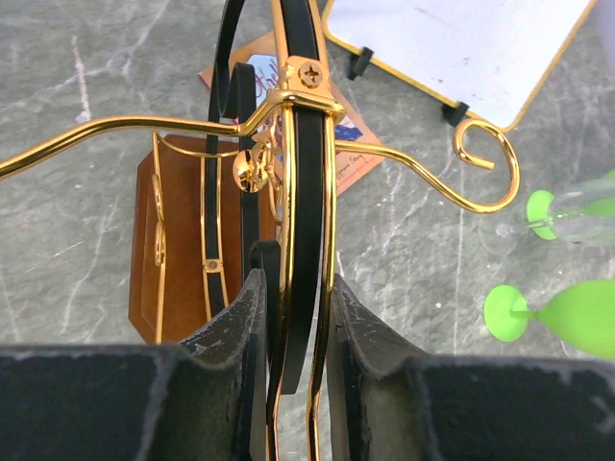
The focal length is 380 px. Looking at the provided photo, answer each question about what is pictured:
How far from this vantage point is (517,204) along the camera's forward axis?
534mm

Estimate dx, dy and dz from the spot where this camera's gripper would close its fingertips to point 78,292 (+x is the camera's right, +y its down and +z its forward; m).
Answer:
(-0.208, 0.035, 0.189)

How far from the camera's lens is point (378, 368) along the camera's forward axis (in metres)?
0.064

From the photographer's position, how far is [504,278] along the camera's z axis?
50.6cm

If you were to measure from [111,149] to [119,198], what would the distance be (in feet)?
0.163

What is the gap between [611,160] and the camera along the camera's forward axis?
621mm

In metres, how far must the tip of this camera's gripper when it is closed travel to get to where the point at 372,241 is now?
0.307

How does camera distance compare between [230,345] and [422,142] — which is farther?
[422,142]

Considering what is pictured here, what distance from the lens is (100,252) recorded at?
349 millimetres

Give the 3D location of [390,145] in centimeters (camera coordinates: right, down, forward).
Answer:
(10.6, -11.1, 47.5)

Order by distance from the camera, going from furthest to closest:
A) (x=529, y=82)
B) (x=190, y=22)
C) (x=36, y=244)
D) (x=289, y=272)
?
(x=529, y=82) > (x=190, y=22) > (x=36, y=244) > (x=289, y=272)

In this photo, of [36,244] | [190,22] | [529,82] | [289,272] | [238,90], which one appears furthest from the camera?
[529,82]

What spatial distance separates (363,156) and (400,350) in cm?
39.7

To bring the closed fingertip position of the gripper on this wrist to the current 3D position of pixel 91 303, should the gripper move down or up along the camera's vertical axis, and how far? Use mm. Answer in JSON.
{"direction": "down", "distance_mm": 46}

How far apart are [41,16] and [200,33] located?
149mm

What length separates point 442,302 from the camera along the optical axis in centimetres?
46.6

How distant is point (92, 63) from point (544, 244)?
2.005ft

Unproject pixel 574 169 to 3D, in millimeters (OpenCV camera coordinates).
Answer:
(421, -100, 586)

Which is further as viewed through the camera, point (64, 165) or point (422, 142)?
point (422, 142)

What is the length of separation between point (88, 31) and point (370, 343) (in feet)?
1.436

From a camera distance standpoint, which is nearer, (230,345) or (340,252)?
(230,345)

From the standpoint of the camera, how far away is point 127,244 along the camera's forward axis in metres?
0.357

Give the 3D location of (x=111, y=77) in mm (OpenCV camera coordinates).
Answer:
(-196, -157, 375)

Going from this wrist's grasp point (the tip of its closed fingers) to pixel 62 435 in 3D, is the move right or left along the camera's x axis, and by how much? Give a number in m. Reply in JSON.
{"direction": "left", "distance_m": 0.021}

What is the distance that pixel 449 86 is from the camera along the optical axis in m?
0.478

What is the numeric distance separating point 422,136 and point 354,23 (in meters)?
0.164

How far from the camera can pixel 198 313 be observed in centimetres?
26.9
